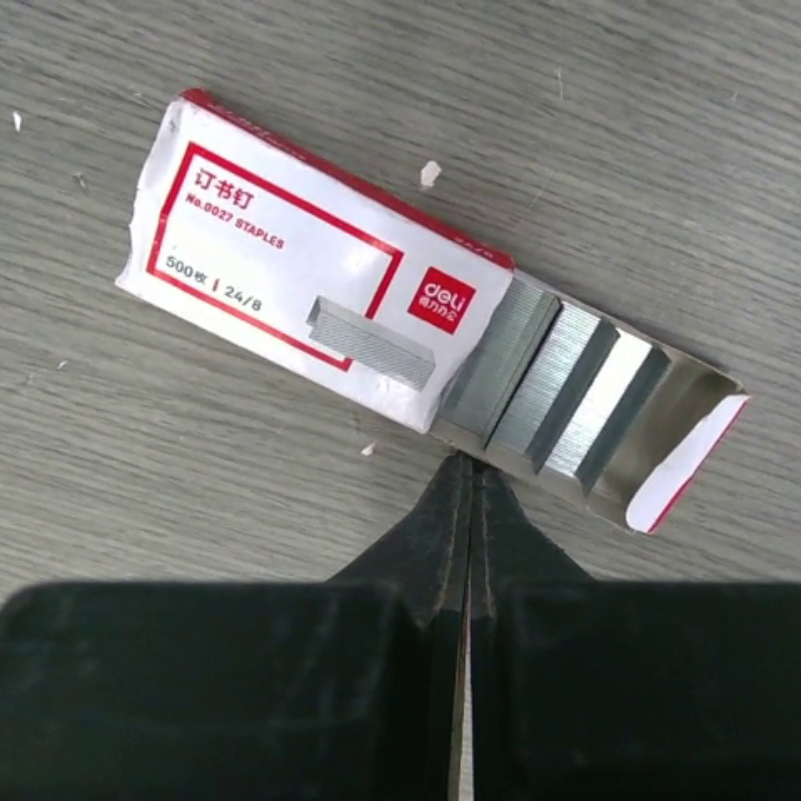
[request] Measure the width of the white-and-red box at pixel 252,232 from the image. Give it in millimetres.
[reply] It measures about 39 millimetres.
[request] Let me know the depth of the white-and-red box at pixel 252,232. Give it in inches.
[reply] Roughly 4.7 inches from the viewpoint.
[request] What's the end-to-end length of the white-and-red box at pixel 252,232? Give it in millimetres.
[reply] It comes to about 67 millimetres.
